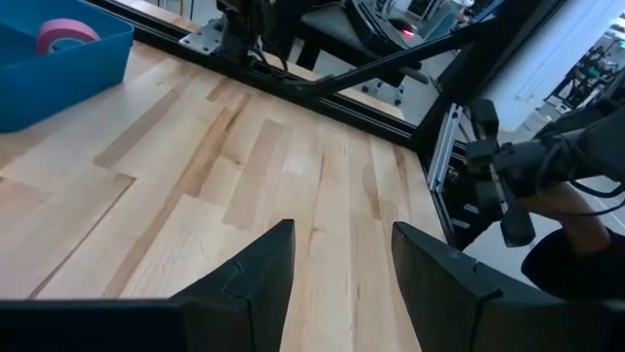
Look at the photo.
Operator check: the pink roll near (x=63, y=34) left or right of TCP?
left

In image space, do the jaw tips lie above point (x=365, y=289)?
yes

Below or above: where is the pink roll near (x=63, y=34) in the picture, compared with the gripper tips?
above

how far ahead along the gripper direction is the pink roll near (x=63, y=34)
roughly 0.262 m

